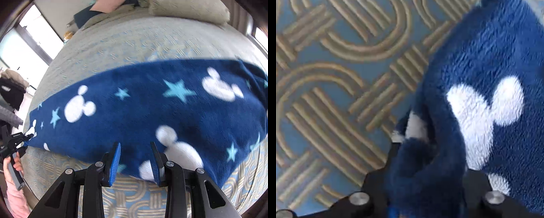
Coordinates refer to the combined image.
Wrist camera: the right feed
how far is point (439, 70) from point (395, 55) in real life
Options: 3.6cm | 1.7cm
3.6cm

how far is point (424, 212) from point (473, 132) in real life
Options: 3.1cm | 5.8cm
5.8cm

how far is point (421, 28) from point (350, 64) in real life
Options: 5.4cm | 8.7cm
5.4cm

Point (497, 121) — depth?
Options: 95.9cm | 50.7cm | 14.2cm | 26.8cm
14.2cm

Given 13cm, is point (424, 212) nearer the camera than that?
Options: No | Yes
Yes

